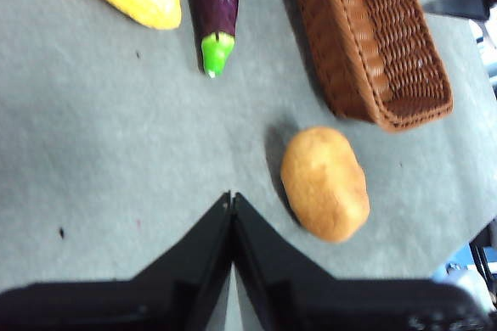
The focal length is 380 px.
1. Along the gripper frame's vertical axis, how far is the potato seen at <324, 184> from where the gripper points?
6.4 cm down
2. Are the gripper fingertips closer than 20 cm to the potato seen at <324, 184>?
yes
